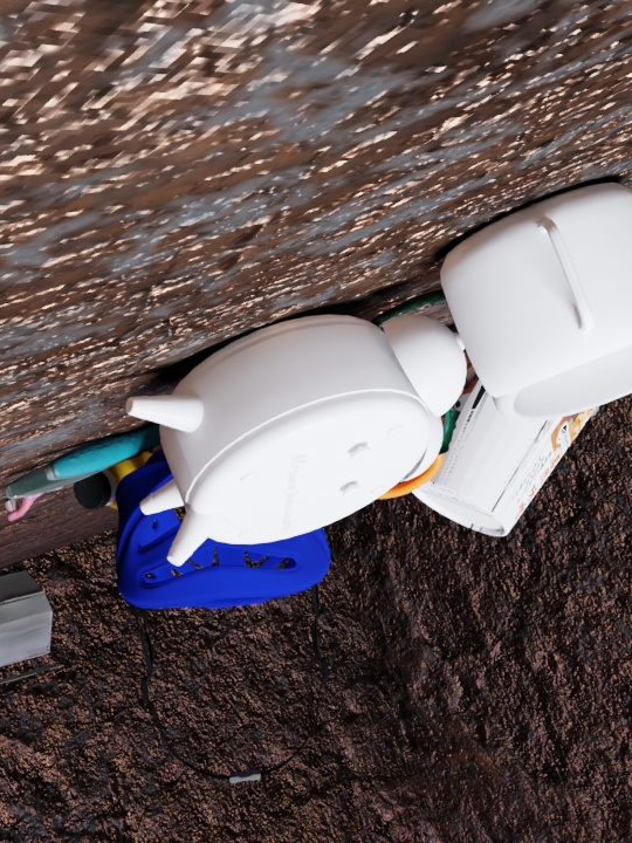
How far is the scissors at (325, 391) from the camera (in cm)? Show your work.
Edge pixels: (143, 400), (458, 400)
Actual size parallel to the image plane ≈ 17.1 cm
Size in pixels = 458 − 143 = 315 px
Focal length ≈ 1070 px
Distance from the camera = focal length × actual size ÷ size in pixels = 1070 × 17.1 ÷ 315 = 58.1 cm
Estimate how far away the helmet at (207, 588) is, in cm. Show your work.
Edge pixels: (161, 450), (180, 762)
Actual size parallel to the image plane ≈ 21.6 cm
Size in pixels = √((180 − 161)² + (762 − 450)²) = 313 px
Distance from the camera = focal length × actual size ÷ size in pixels = 1070 × 21.6 ÷ 313 = 73.8 cm
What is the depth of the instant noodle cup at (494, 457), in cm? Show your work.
Edge pixels: (414, 495), (597, 408)
Actual size parallel to the image plane ≈ 15.6 cm
Size in pixels = √((597 − 414)² + (495 − 408)²) = 203 px
Distance from the camera = focal length × actual size ÷ size in pixels = 1070 × 15.6 ÷ 203 = 82.2 cm
